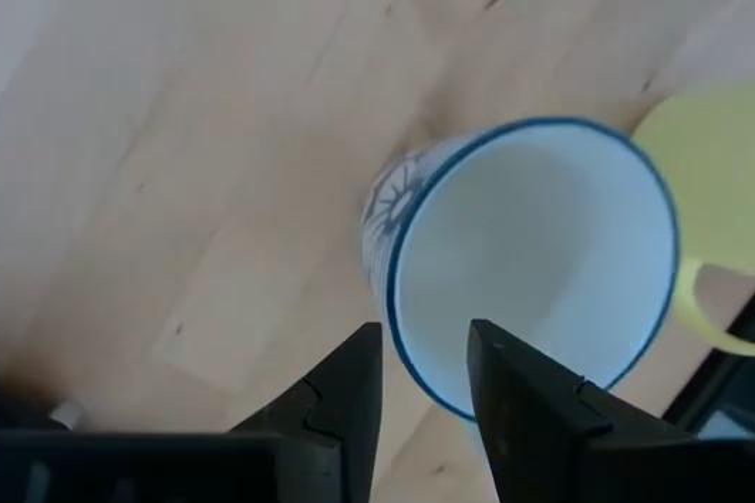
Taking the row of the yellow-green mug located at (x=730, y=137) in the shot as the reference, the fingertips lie below it.
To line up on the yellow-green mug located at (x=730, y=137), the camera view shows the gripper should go up.
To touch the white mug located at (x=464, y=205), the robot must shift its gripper 3.3 centimetres right, 0.5 centimetres up and 12.1 centimetres forward.
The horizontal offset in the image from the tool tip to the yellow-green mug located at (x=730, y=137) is 12.3 centimetres right.
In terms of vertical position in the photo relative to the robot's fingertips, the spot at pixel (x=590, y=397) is further down.
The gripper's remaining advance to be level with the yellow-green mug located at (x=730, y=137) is 7.9 centimetres.
